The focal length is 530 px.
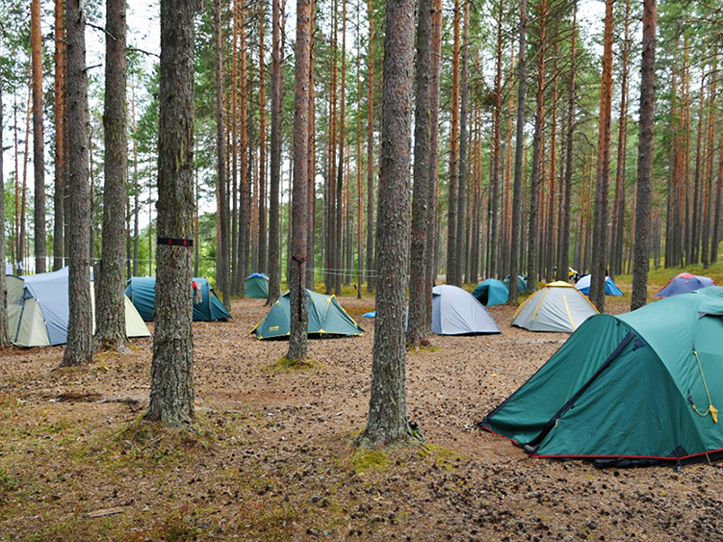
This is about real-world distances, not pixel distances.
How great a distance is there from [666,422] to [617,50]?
19078 millimetres

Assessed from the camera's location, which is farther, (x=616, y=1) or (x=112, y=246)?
(x=616, y=1)

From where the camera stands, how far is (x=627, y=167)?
34033 mm

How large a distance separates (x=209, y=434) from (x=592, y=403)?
3.51 metres

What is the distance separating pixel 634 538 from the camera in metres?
3.18

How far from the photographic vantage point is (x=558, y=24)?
673 inches

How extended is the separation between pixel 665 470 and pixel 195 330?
11852 mm

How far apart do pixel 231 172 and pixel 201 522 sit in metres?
22.2

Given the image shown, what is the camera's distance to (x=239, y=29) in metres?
18.8

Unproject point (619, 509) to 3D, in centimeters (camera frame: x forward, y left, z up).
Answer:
(356, -180, -167)

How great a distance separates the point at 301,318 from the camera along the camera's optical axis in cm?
872

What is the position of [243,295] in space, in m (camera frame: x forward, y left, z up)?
(24.02, 5.19, -1.07)

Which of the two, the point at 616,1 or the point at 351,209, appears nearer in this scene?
the point at 616,1

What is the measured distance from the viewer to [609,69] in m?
14.8

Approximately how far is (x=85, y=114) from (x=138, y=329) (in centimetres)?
550

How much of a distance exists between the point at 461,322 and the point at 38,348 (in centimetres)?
901

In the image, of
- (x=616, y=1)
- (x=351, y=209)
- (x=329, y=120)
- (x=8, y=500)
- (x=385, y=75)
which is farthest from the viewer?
(x=351, y=209)

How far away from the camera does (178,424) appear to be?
4.81m

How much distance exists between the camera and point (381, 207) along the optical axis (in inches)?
182

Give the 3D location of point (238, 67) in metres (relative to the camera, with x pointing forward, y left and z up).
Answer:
(19.27, 4.33, 7.22)

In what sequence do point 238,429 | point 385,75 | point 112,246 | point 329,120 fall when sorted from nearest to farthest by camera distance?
1. point 385,75
2. point 238,429
3. point 112,246
4. point 329,120

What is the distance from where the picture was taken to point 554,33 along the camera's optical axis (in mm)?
17667
